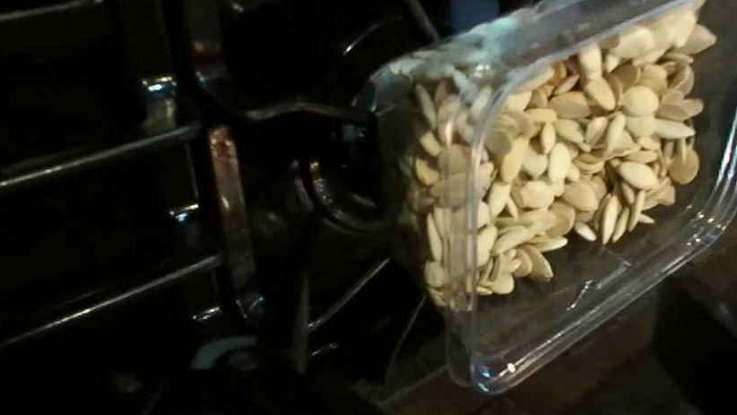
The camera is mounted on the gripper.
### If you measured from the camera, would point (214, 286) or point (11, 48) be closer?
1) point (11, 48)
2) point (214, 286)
1) point (11, 48)

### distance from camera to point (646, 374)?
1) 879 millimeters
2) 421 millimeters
2) 421 millimeters

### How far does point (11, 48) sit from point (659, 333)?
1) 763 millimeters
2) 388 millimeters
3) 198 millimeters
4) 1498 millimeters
3) 198 millimeters

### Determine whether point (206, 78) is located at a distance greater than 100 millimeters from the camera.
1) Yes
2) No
1) Yes

